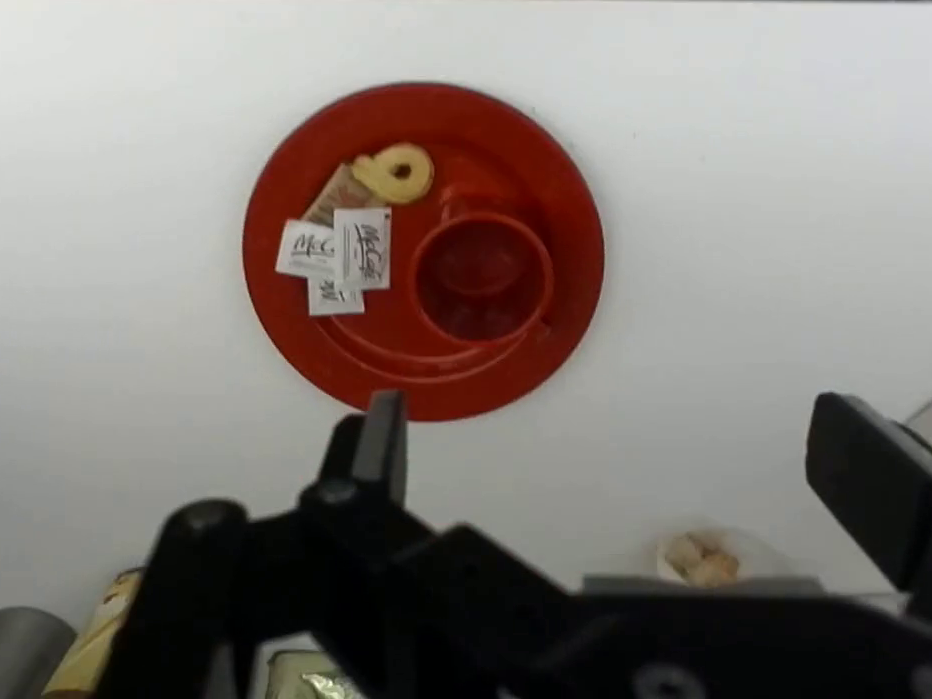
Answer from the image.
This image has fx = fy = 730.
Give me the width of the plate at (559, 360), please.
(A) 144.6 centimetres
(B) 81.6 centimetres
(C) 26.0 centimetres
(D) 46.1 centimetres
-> C
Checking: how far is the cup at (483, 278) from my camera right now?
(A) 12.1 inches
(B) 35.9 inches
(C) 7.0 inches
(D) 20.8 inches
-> D
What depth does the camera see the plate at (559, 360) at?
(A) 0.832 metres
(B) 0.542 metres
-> B
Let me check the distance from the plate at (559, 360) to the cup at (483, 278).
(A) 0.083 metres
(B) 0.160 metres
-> A
